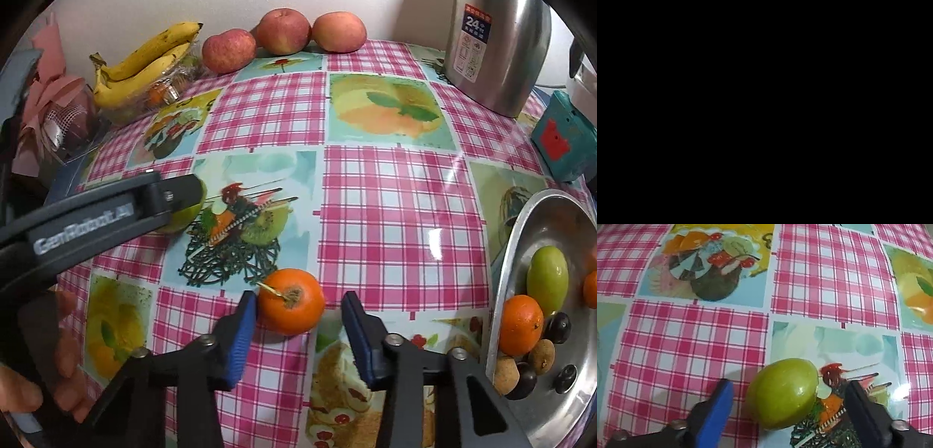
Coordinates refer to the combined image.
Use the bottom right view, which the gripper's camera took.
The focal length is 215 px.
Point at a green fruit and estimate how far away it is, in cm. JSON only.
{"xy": [782, 398], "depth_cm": 11.3}
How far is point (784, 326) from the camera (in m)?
0.167
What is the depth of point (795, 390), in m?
0.117
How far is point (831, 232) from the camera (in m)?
0.222
